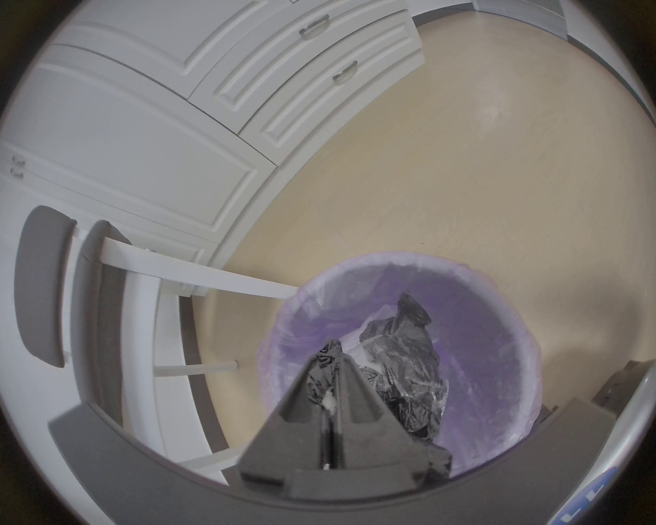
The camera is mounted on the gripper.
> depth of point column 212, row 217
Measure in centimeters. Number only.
58.5
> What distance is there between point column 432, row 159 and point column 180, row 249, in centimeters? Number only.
90.7
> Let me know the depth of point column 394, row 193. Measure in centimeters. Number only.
40.3
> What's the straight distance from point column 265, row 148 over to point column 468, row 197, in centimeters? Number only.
59.5
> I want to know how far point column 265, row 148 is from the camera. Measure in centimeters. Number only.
50.6
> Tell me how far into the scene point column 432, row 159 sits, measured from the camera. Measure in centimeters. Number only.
36.3
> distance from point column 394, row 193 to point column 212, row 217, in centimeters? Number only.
62.4
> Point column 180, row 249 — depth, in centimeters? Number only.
58.8
